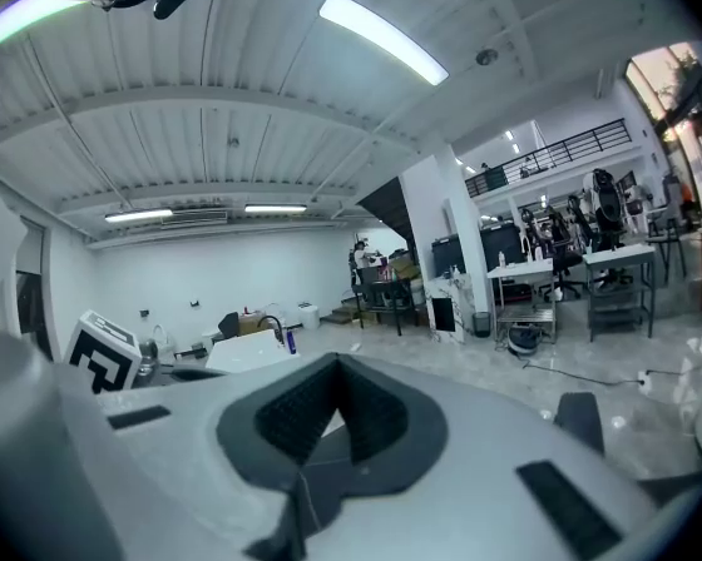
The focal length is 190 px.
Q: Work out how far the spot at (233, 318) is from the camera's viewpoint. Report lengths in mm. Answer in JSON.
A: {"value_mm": 2875}
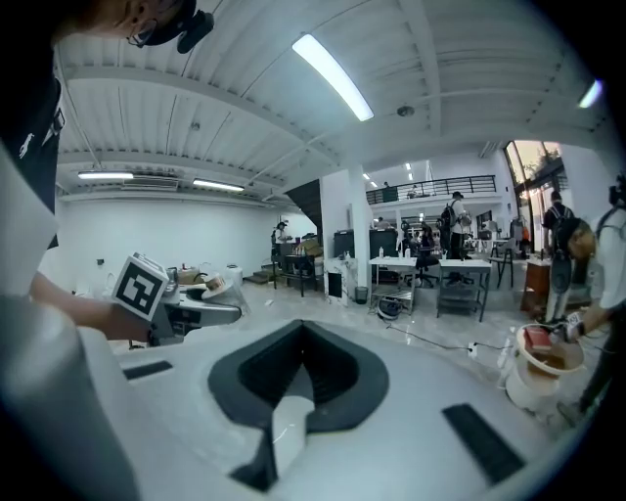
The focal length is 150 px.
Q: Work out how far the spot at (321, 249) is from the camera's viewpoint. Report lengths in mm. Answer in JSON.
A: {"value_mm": 3710}
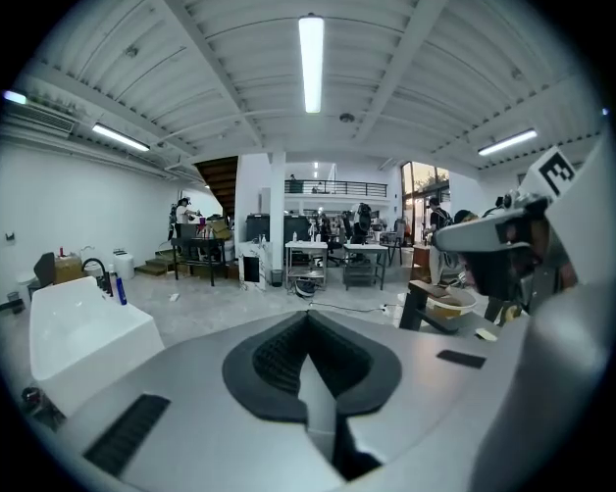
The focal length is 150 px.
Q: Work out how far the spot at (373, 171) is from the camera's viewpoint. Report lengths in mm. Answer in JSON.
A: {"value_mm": 7065}
